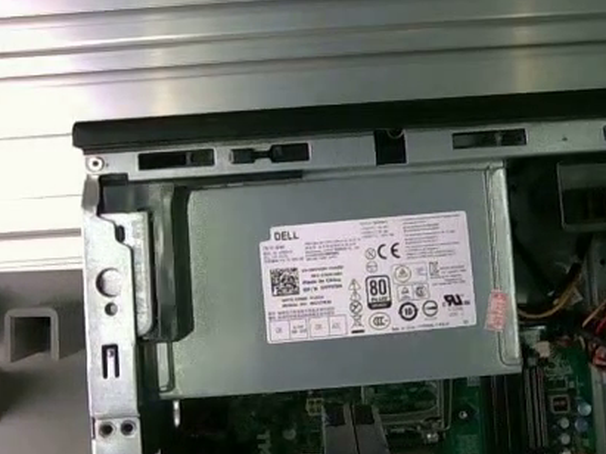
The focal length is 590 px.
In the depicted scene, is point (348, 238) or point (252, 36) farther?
point (252, 36)

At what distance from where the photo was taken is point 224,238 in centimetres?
21.6

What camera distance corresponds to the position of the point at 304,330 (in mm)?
216

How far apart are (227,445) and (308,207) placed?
19.7 centimetres

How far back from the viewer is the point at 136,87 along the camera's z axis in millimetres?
378

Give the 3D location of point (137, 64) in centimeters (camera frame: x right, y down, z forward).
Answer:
(-10.8, -10.6, 37.8)

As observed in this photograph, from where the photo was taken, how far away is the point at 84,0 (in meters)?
0.38

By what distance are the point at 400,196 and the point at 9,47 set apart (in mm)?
299

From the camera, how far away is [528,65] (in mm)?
377

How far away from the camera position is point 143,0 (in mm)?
379

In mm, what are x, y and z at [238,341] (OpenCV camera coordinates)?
(-24, 42, 216)

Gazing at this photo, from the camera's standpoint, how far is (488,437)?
352mm

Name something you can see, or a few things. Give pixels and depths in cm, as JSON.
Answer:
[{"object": "case wall", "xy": [111, 333], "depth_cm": 20.1}]

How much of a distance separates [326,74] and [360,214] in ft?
0.61

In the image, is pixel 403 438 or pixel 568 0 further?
pixel 568 0

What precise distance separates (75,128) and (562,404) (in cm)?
30.9

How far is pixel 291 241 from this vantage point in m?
0.22

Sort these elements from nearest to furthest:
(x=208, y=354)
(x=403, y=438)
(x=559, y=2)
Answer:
(x=208, y=354), (x=403, y=438), (x=559, y=2)
